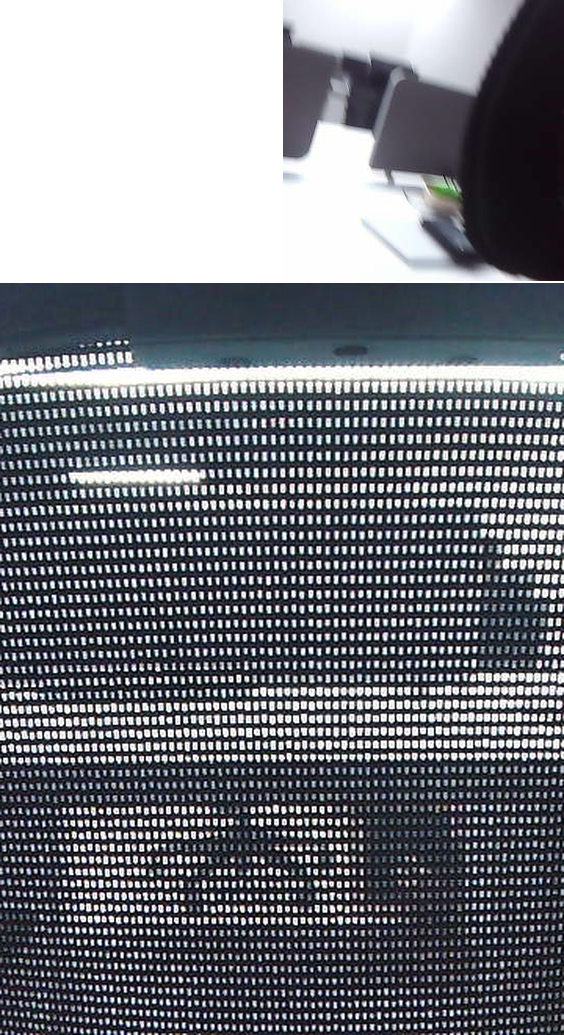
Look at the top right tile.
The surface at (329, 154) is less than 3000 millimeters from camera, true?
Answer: Yes
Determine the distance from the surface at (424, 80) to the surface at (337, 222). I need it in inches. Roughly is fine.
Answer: 25
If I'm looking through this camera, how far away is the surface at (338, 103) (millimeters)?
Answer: 3395
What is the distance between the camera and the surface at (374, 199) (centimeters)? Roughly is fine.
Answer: 127
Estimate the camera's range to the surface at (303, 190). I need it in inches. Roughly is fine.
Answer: 46
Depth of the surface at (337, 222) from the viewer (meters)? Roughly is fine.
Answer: 1.01
